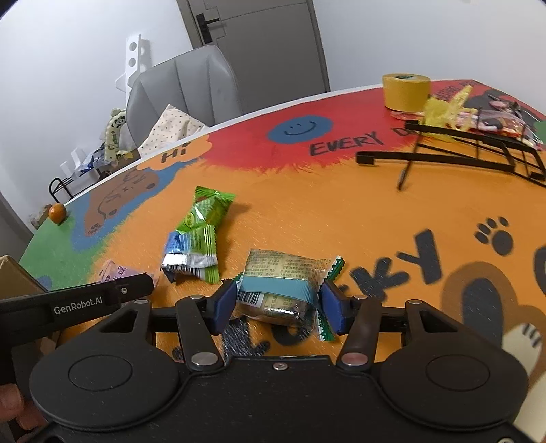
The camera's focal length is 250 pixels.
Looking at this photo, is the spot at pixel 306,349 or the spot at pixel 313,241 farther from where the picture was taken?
the spot at pixel 313,241
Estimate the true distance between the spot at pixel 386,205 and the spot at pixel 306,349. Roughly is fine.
5 inches
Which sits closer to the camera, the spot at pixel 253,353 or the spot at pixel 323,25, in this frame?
the spot at pixel 253,353
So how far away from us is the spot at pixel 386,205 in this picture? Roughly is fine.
8 inches
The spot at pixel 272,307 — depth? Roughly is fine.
5 inches
